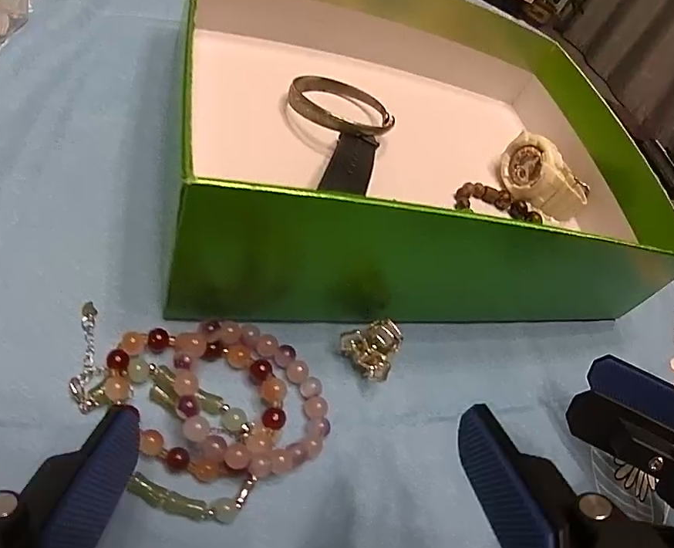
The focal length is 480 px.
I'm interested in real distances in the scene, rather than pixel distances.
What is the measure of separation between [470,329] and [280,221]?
4.96 inches

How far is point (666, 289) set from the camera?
0.332 m

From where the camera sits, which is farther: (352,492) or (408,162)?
(408,162)

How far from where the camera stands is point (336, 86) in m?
0.270

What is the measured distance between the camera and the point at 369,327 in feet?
0.593

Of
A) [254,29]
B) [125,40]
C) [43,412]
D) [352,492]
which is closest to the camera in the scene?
[43,412]

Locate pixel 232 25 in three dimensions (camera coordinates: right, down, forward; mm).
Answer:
(-63, -157, 264)

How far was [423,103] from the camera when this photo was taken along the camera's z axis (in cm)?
30.8

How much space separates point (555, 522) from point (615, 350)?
0.231m

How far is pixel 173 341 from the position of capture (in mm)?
154

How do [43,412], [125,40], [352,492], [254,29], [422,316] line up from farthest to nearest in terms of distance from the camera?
[254,29] > [125,40] > [422,316] > [352,492] > [43,412]

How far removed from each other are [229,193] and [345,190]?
0.078m

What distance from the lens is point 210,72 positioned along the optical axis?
0.800 feet

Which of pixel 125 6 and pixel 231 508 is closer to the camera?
pixel 231 508

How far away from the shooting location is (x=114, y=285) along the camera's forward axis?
0.161 meters

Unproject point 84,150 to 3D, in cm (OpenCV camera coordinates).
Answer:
(-11.2, -5.7, 18.6)

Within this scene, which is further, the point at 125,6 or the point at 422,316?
the point at 125,6

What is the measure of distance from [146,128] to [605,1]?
289.3cm

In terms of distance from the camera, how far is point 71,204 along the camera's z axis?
0.170m

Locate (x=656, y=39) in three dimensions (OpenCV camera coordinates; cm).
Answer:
(168.7, -120.5, 182.1)

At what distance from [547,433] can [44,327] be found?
0.220 meters

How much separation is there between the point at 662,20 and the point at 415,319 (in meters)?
2.648

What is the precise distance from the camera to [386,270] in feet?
0.516
